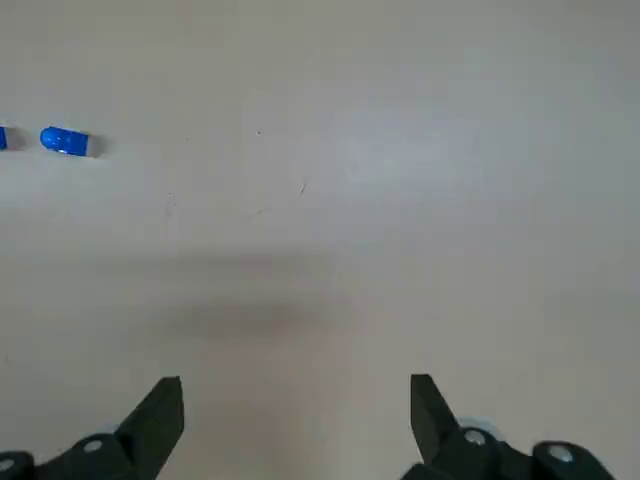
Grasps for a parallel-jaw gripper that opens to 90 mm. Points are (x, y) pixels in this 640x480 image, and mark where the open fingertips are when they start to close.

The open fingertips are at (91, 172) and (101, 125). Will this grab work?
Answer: No

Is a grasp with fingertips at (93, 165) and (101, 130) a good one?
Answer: No

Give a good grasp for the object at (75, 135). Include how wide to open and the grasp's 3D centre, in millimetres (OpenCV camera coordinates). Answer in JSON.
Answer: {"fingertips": [[64, 160], [70, 122]], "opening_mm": 51, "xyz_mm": [-340, -134, 514]}

